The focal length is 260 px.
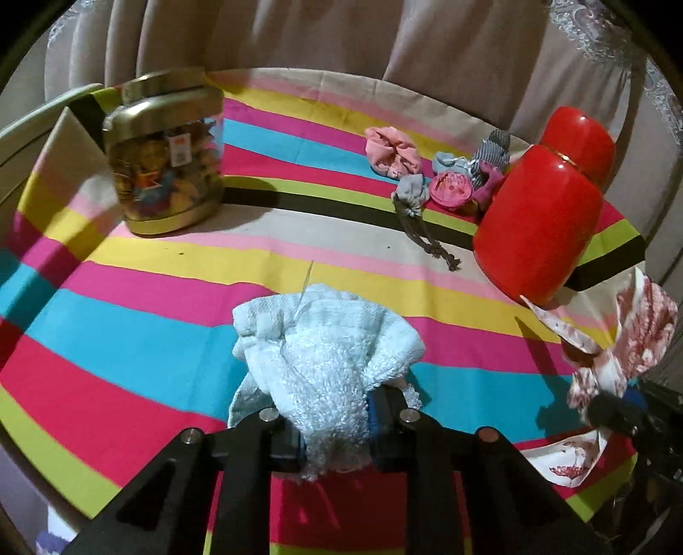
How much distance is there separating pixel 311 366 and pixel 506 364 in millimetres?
189

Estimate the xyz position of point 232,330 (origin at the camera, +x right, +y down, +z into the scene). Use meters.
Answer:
(-0.071, 0.026, 0.171)

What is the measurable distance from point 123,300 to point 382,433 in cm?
23.0

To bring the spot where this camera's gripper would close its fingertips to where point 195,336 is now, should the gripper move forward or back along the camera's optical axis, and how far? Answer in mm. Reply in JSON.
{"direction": "forward", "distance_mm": 37}

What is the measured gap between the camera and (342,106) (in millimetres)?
387

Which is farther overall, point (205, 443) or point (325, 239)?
point (325, 239)

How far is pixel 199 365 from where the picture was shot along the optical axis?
15.4 cm

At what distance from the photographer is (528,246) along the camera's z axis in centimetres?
21.7

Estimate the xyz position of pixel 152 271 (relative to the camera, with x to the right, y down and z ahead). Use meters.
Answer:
(-0.171, -0.020, 0.203)

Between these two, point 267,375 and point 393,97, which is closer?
point 267,375

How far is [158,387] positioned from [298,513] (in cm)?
11.8

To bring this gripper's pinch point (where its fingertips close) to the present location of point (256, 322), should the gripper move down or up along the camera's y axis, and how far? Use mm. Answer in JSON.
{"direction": "up", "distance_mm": 22}

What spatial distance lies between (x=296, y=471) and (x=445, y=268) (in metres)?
0.252

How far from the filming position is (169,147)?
17.9cm

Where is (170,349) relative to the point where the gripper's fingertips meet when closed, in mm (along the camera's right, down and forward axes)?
(-118, 6, 28)

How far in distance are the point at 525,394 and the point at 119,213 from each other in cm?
48.0

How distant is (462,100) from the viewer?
35.7cm

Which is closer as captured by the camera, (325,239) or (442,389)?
(442,389)

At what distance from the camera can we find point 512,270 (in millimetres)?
240

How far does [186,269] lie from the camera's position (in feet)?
0.682

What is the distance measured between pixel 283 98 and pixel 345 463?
0.513m

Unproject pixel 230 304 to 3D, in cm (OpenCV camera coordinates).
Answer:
(-7.9, 0.8, 18.8)

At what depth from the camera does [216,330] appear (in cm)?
17.1

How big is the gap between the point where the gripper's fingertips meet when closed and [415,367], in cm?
8.0

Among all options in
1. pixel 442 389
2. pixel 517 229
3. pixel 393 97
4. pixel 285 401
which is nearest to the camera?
pixel 285 401

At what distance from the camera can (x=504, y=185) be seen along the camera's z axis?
242 millimetres

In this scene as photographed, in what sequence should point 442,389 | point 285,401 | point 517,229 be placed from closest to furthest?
point 285,401 → point 442,389 → point 517,229
